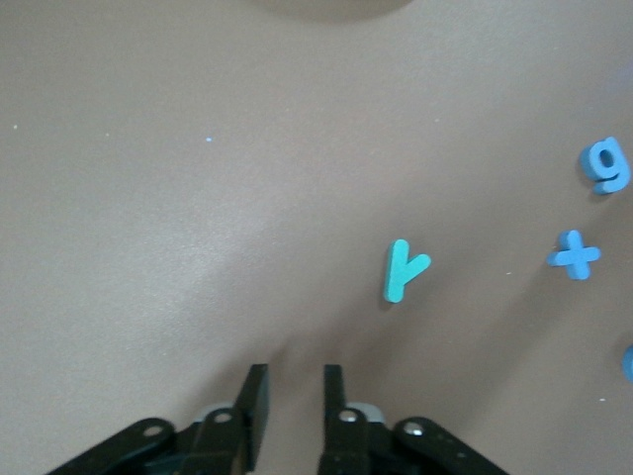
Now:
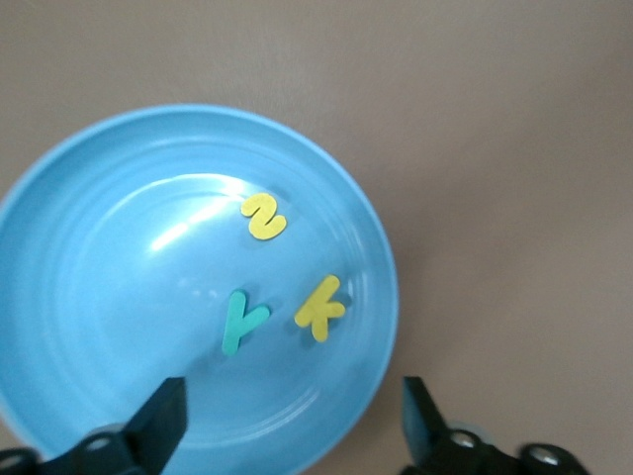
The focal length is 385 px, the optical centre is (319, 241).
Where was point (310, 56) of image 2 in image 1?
out of view
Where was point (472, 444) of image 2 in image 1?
on the gripper
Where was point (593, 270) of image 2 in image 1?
out of view
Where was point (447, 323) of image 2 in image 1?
out of view
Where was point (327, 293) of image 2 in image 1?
out of view
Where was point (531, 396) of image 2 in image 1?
out of view
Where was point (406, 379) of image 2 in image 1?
on the gripper
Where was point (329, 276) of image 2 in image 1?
out of view
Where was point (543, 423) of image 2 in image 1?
out of view
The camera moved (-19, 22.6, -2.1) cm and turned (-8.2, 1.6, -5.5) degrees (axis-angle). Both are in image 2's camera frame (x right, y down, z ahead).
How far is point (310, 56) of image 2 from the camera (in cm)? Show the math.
Same point in image 1: out of view, so can't triangulate
Depth ≈ 21.0 cm
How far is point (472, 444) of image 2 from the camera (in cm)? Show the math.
Same point in image 1: it moves with the camera, so can't triangulate
Depth ≈ 10.2 cm
